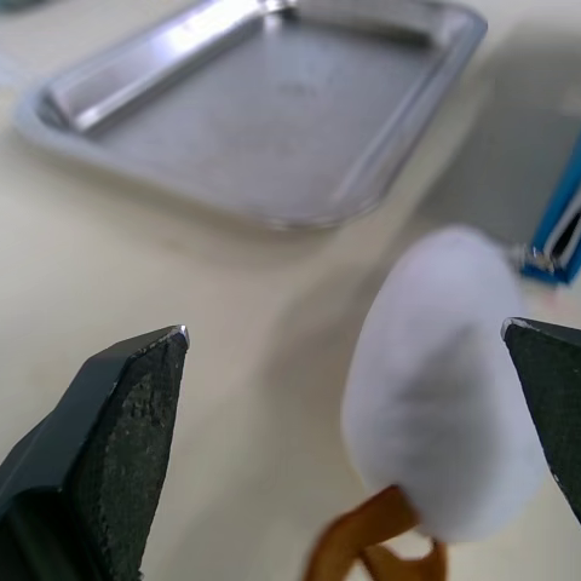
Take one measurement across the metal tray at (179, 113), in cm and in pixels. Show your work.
Real span ≈ 24.1 cm
Endpoints: (17, 113), (431, 113)
Apparent span = 431 - 17 = 414 px
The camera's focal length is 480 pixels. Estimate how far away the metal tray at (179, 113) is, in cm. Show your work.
Depth = focal length · real span / apparent span = 480 · 24.1 / 414 = 27.9 cm
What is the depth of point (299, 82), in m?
0.339
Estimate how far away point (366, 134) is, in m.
0.288
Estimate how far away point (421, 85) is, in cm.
32.7
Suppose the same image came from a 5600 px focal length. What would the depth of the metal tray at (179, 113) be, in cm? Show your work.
Depth = focal length · real span / apparent span = 5600 · 24.1 / 414 = 326.0 cm
